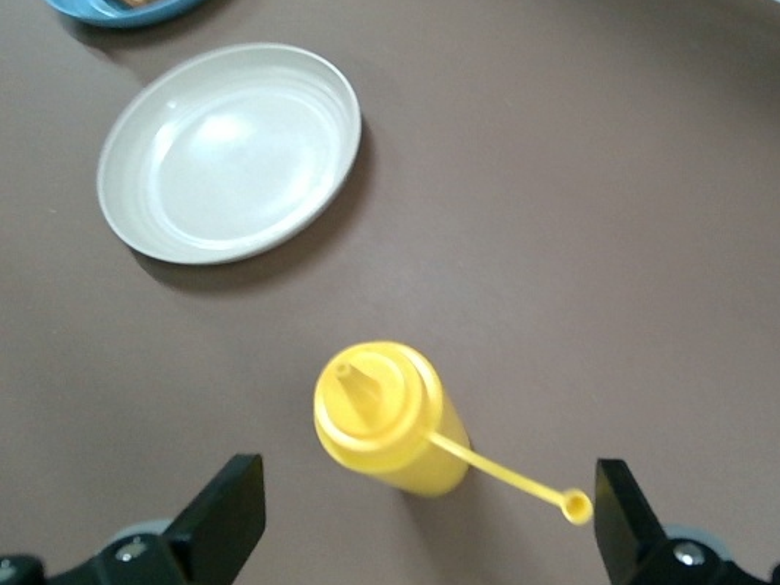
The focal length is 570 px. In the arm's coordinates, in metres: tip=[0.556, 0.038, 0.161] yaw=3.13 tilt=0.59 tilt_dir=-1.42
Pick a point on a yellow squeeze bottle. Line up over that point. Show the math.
Yellow squeeze bottle: at (388, 423)
Going straight down, the gripper lands at: (483, 509)
Error right in the picture ≈ -0.018 m
Error up in the picture ≈ 0.017 m
Picture right, in the arm's axes = (cos(yaw), sin(yaw)) = (cos(3.13), sin(3.13)) = (-1.000, 0.012)
Picture up, in the arm's axes = (-sin(yaw), cos(yaw)) = (-0.012, -1.000)
Move = error right × picture right + error up × picture up = -0.018 × (-1.000, 0.012) + 0.017 × (-0.012, -1.000) = (0.018, -0.017) m
Goal = tip + move = (0.556, 0.038) + (0.018, -0.017) = (0.574, 0.021) m
Distance to move = √(0.018² + (-0.017)²) = 0.025 m
Lined up already (within 0.02 m)? 0.025 ≥ 0.02, so no
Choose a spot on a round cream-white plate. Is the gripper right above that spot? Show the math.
Round cream-white plate: at (229, 154)
Going straight down, the gripper lands at: (483, 509)
Error right in the picture ≈ -0.192 m
Error up in the picture ≈ 0.257 m
Picture right, in the arm's axes = (cos(yaw), sin(yaw)) = (cos(3.13), sin(3.13)) = (-1.000, 0.012)
Picture up, in the arm's axes = (-sin(yaw), cos(yaw)) = (-0.012, -1.000)
Move = error right × picture right + error up × picture up = -0.192 × (-1.000, 0.012) + 0.257 × (-0.012, -1.000) = (0.189, -0.259) m
Goal = tip + move = (0.556, 0.038) + (0.189, -0.259) = (0.745, -0.221) m
Distance to move = √(0.189² + (-0.259)²) = 0.321 m
Lined up (within 0.02 m)? 0.321 ≥ 0.02, so no
